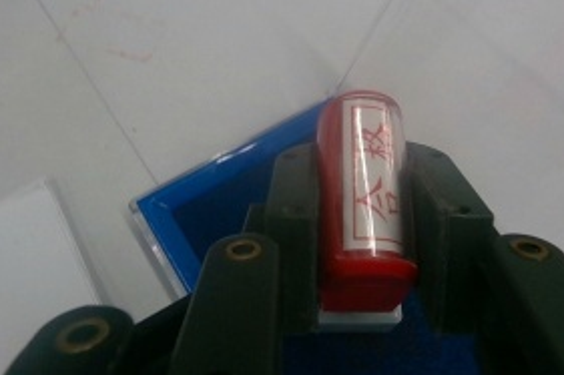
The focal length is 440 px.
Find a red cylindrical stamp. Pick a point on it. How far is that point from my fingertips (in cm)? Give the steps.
Where the fingertips would meet: pixel (354, 181), depth ≈ 11.2 cm
Red cylindrical stamp: pixel (366, 267), depth ≈ 8.2 cm
Forward = object depth − fingertip depth = 8.2 − 11.2 = -3.0 cm
Right of the fingertips ≈ 0.0 cm
Down from the fingertips ≈ 1.5 cm
Distance = √(forward² + right² + down²) = √((-3.0)² + 0.0² + 1.5²) = 3.4 cm
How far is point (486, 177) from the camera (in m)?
0.178
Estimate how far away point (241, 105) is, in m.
0.183
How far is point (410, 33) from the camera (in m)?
0.214
